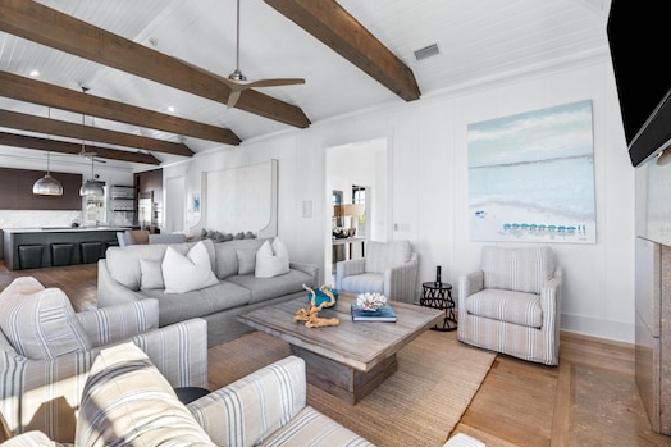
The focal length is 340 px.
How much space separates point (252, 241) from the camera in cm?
425

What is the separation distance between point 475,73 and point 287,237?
3.99m

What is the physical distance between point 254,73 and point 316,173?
187cm

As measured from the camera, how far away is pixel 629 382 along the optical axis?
2.58m

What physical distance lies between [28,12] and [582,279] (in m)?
5.67

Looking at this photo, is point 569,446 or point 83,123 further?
point 83,123

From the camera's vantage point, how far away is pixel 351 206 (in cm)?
763

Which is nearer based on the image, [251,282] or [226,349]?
[226,349]

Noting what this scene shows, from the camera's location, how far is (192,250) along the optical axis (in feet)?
11.0

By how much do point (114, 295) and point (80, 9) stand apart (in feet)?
9.18

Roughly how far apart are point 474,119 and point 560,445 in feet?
10.7

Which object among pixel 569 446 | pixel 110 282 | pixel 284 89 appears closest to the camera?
pixel 569 446

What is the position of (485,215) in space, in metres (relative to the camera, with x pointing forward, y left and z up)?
(3.99, -1.73, 0.10)

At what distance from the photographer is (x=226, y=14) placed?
3.76 m

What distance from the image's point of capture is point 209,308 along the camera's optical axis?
9.98 feet

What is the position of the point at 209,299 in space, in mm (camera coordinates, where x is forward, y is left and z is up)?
(3080, 1161, -684)

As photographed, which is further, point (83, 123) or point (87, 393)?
point (83, 123)

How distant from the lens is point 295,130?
19.9 ft

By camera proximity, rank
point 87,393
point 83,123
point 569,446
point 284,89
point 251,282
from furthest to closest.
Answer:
point 83,123
point 284,89
point 251,282
point 569,446
point 87,393

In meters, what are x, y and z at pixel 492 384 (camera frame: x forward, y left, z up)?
(2.53, -1.11, -1.14)

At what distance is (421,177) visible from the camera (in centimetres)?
449

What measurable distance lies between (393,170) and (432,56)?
5.00ft

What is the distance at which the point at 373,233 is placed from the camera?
7841mm
